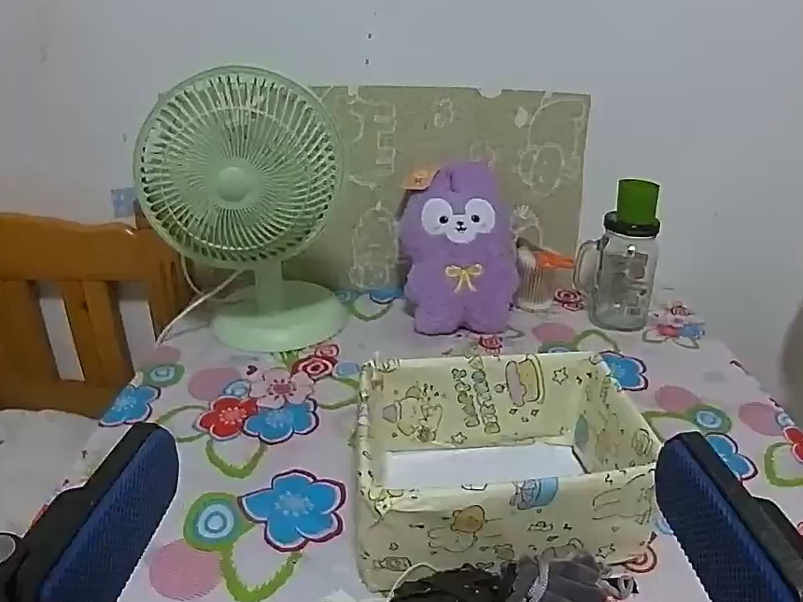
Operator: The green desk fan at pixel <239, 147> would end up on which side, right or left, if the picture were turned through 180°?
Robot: Right
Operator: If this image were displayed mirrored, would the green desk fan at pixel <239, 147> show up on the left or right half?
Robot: Right
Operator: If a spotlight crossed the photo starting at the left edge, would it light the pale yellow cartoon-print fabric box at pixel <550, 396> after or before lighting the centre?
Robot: After
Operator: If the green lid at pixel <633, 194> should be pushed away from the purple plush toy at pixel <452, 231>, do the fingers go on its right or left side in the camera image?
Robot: Left
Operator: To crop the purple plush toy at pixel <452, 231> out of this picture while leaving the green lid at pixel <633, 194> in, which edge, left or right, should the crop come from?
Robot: Left
